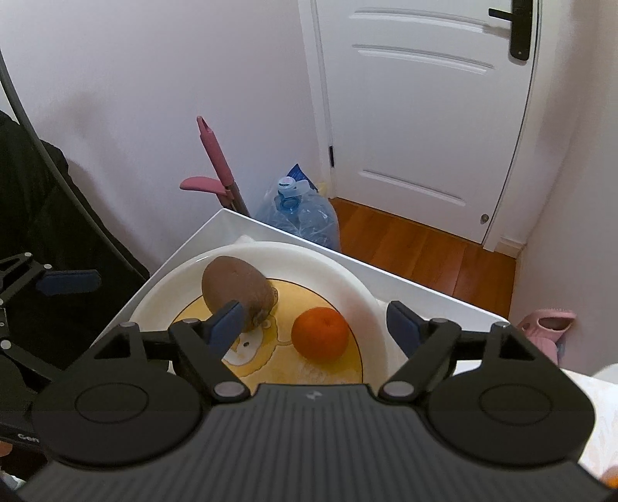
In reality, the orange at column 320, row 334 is 4.0 centimeters wide.
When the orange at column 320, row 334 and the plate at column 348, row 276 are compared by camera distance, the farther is the plate.
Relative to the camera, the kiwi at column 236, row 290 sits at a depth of 20.0 centimeters.
